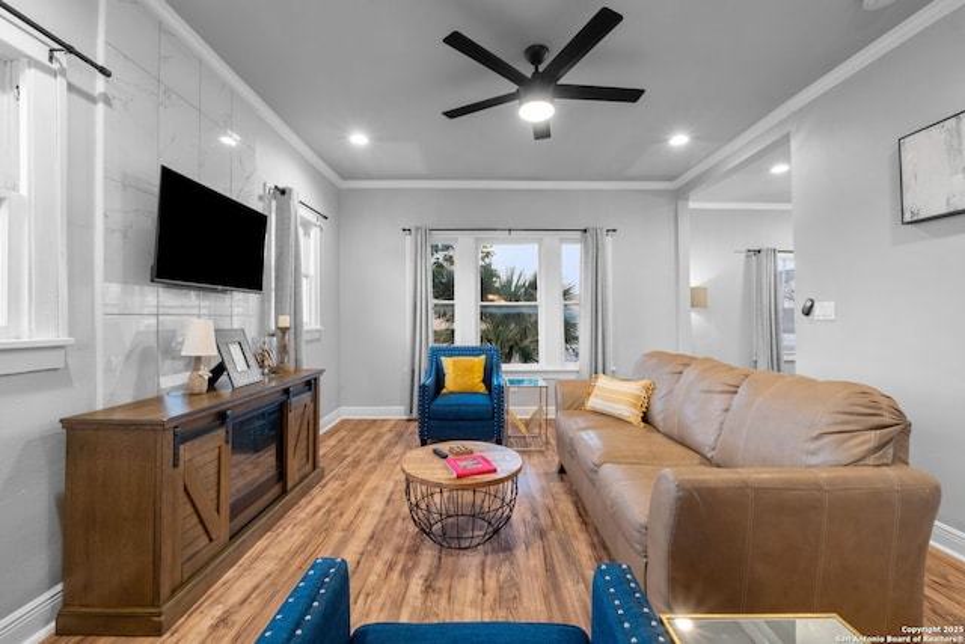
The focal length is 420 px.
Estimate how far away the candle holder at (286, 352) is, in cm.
305.5
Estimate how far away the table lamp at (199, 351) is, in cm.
212.7
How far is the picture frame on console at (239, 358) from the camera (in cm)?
244.6
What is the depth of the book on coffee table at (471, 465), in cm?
211.3
